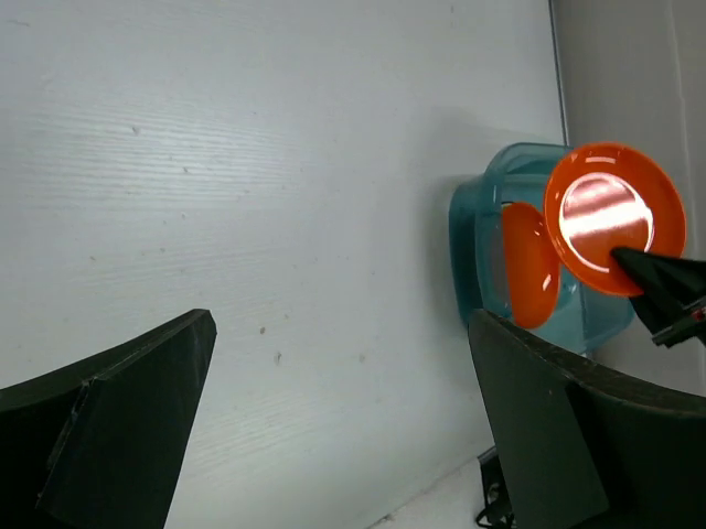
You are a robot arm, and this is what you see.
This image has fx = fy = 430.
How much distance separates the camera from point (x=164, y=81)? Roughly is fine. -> That's 0.31 meters.
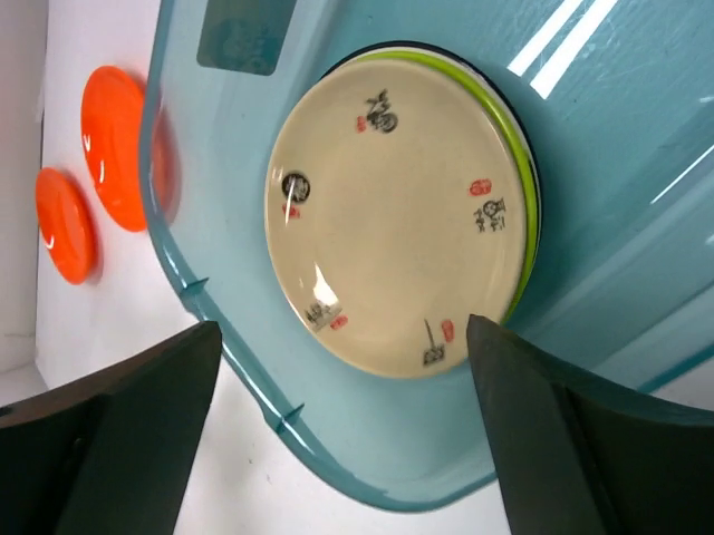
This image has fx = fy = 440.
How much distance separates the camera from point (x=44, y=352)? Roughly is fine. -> That's 0.81 meters.
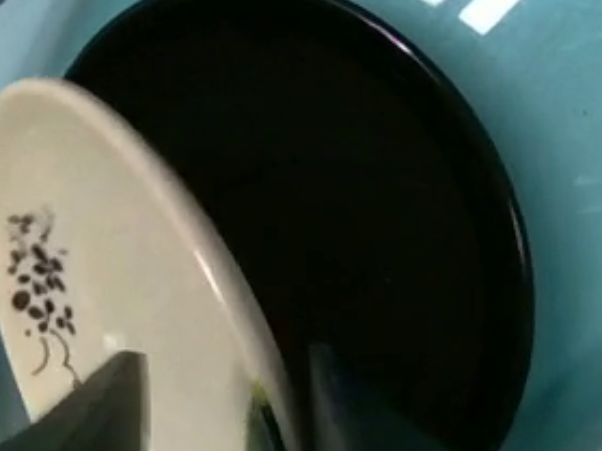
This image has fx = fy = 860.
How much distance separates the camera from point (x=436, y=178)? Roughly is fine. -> That's 0.20 meters.
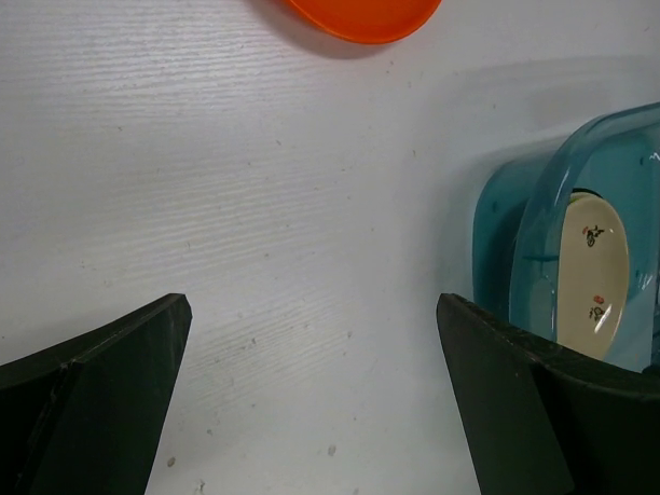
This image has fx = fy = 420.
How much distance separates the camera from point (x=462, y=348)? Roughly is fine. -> That's 0.13 meters.
